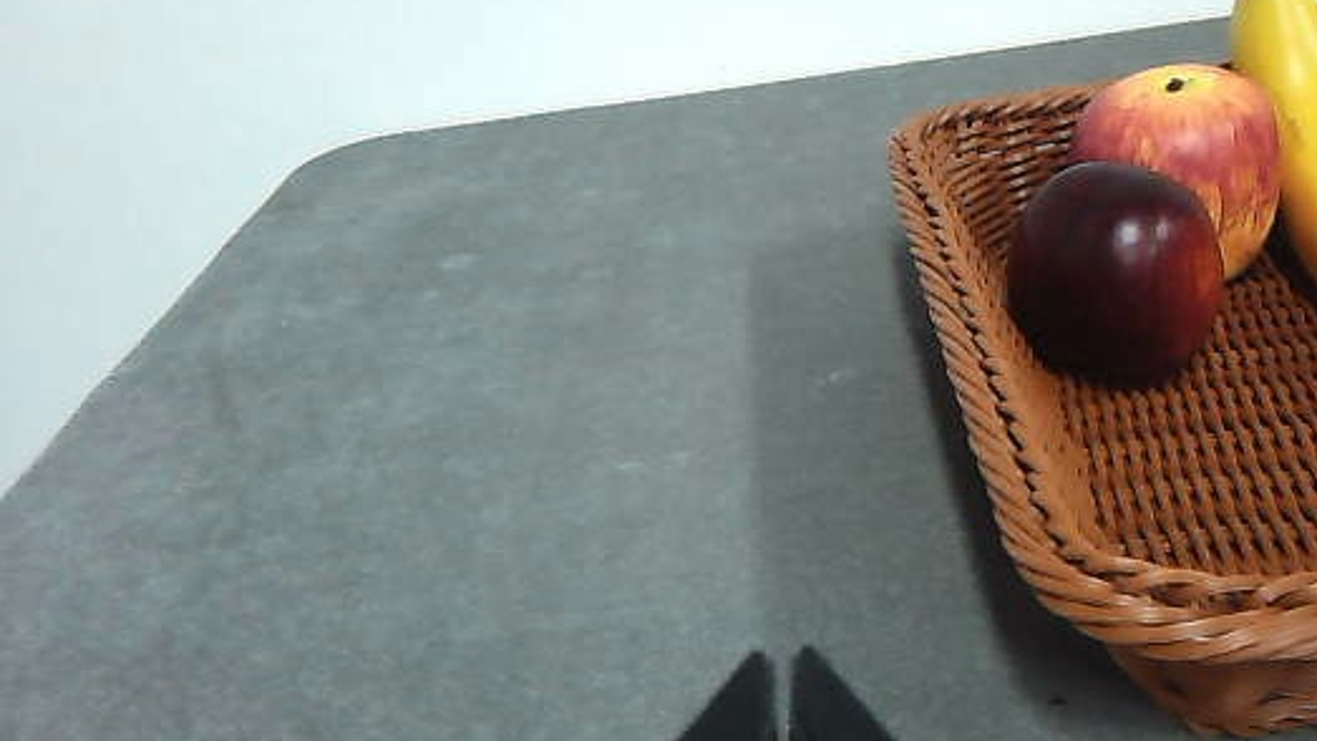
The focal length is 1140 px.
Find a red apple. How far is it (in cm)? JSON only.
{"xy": [1199, 124], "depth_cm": 36.7}
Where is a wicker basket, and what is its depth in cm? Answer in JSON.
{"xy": [1300, 535], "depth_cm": 29.3}
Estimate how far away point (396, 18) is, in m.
0.679
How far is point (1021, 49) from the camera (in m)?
0.706
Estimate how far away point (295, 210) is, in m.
0.641
